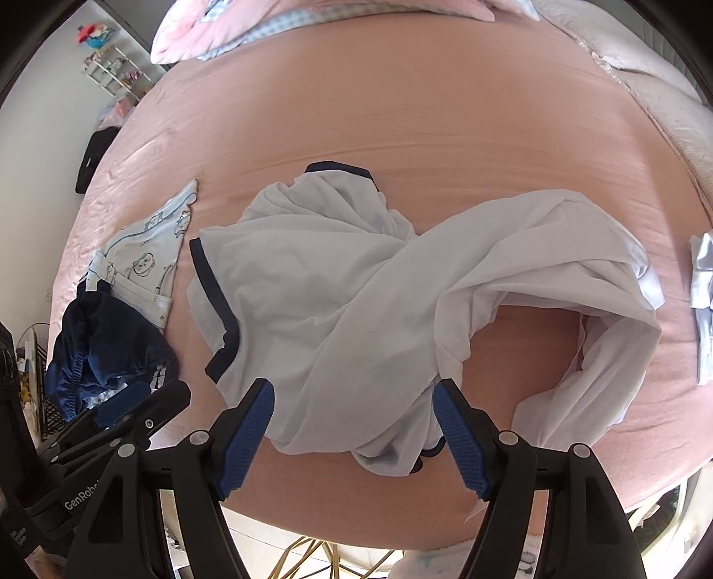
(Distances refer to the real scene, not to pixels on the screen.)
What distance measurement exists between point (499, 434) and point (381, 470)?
0.097 m

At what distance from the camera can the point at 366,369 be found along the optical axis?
0.472 feet

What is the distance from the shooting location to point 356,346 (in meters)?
0.147

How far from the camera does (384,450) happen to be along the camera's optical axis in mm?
146

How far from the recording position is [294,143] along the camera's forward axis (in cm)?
26.7

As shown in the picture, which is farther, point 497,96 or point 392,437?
point 497,96

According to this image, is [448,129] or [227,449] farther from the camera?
[448,129]

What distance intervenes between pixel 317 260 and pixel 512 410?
16.3cm

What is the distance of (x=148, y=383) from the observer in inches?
8.81

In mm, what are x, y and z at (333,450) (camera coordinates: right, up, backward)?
(-14, -84, -150)

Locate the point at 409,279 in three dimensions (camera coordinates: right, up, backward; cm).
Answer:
(2.9, 1.6, -14.8)

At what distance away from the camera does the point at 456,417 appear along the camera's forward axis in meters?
0.085

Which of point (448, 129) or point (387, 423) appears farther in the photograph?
point (448, 129)

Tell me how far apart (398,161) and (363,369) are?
19.0cm

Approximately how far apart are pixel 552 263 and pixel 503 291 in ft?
0.102

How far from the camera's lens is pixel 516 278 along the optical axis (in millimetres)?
117

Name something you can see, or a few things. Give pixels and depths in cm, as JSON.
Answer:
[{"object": "white T-shirt", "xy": [338, 285], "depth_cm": 16.0}]

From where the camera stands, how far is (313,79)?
0.983 ft
